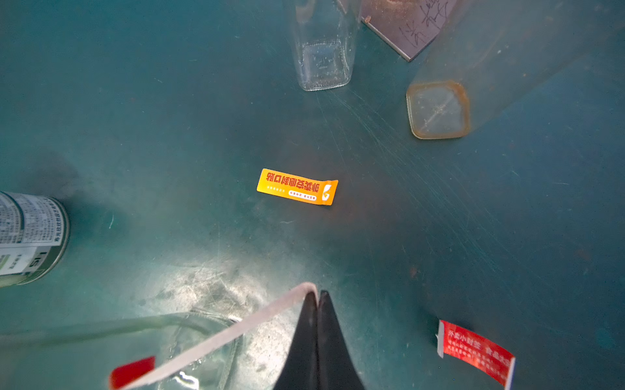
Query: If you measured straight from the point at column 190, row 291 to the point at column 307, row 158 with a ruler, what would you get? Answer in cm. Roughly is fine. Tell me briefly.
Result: Somewhere around 15 centimetres.
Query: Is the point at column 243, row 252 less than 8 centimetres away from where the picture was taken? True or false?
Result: False
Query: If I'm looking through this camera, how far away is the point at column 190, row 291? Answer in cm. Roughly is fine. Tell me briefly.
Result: 19 centimetres from the camera.
